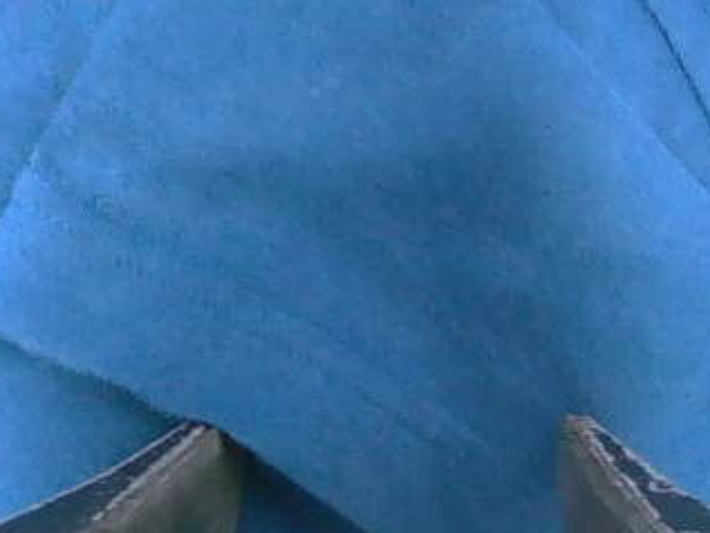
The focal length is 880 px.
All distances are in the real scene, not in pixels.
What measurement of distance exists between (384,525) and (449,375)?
3.0 cm

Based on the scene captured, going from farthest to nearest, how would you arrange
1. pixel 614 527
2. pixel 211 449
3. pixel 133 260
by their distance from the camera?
pixel 133 260 > pixel 211 449 > pixel 614 527

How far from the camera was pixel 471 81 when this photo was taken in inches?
6.16

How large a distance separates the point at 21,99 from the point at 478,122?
0.251 feet

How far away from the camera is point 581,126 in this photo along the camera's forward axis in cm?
16.0

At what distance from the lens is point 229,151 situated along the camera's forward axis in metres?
0.151

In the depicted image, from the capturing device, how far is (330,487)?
0.153 m

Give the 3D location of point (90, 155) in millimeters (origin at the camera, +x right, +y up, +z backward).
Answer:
(-43, 18, -148)

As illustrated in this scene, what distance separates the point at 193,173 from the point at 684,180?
90 mm

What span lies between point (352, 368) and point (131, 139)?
53 mm

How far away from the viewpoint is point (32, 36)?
14.9cm

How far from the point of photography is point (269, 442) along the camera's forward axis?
151 mm

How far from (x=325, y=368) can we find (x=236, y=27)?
5.9 centimetres

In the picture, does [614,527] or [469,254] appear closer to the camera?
[614,527]

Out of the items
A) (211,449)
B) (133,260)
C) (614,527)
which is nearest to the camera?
(614,527)

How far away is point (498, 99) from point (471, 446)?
6.3 cm

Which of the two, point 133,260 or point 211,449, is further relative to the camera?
point 133,260

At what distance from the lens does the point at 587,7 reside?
164 millimetres

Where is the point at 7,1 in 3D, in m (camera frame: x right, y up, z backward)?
(-0.055, 0.042, -0.147)

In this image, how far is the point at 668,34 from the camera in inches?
6.45

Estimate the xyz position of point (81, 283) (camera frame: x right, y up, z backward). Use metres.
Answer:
(-0.044, -0.003, -0.147)

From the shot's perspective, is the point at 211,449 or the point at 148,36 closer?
the point at 211,449

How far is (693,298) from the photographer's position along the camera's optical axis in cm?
16.3
